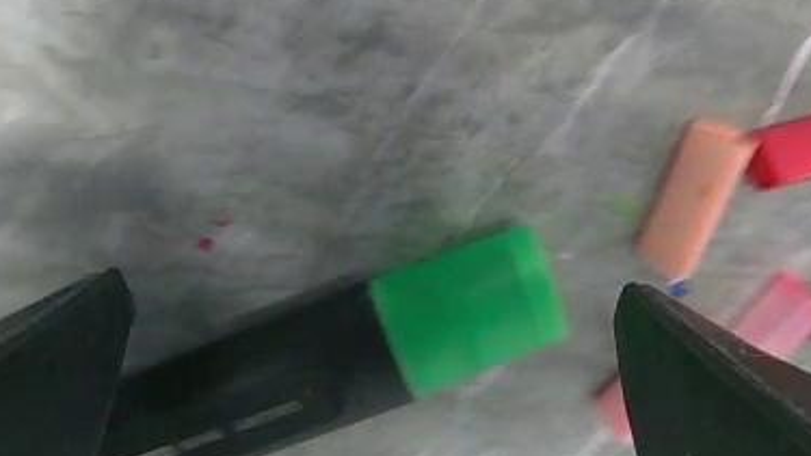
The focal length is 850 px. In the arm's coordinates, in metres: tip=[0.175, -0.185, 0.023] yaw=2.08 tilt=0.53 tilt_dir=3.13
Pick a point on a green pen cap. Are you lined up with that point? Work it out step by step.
Green pen cap: at (461, 312)
Going straight down, the gripper lands at: (361, 279)
Gap right in the picture ≈ 0.018 m
Gap up in the picture ≈ -0.007 m
Picture right, in the arm's axes = (cos(yaw), sin(yaw)) = (cos(2.08), sin(2.08)) = (-0.487, 0.873)
Picture up, in the arm's axes = (-sin(yaw), cos(yaw)) = (-0.873, -0.487)
Move = gap right × picture right + gap up × picture up = 0.018 × (-0.487, 0.873) + (-0.007) × (-0.873, -0.487) = (-0.003, 0.019) m
Target = tip + move = (0.175, -0.185) + (-0.003, 0.019) = (0.172, -0.166) m
Distance to move = √((-0.003)² + 0.019²) = 0.019 m
Lined up (within 0.02 m)? 0.019 < 0.02, so yes
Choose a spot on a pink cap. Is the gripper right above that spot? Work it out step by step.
Pink cap: at (788, 310)
Going straight down, the gripper lands at: (361, 279)
Gap right in the picture ≈ 0.095 m
Gap up in the picture ≈ -0.020 m
Picture right, in the arm's axes = (cos(yaw), sin(yaw)) = (cos(2.08), sin(2.08)) = (-0.487, 0.873)
Picture up, in the arm's axes = (-sin(yaw), cos(yaw)) = (-0.873, -0.487)
Move = gap right × picture right + gap up × picture up = 0.095 × (-0.487, 0.873) + (-0.020) × (-0.873, -0.487) = (-0.029, 0.093) m
Target = tip + move = (0.175, -0.185) + (-0.029, 0.093) = (0.146, -0.092) m
Distance to move = √((-0.029)² + 0.093²) = 0.097 m
Lined up (within 0.02 m)? 0.097 ≥ 0.02, so no
